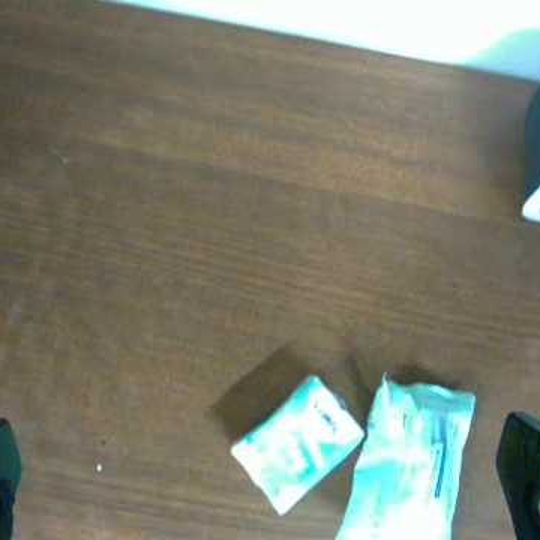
Lateral shift needed to align the end effector with the packet @ (x=302, y=441)?

Right by 2.6 cm

How much further along its pointing direction must the tool tip go to reach the level of the packet @ (x=302, y=441)?

16.5 cm

